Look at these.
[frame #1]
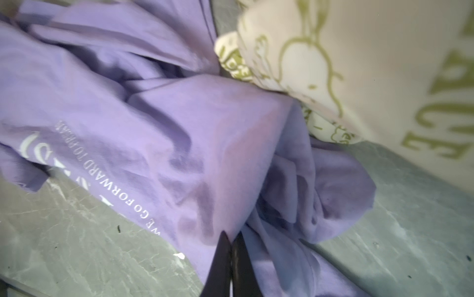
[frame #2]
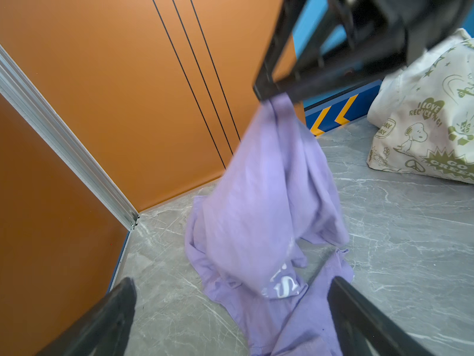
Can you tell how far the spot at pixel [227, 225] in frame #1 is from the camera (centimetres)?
8.9
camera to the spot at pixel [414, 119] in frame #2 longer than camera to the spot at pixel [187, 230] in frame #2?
nope
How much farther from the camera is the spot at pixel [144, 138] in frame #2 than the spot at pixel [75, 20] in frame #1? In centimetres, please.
39.0
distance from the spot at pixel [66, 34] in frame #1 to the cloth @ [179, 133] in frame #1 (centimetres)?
12.9
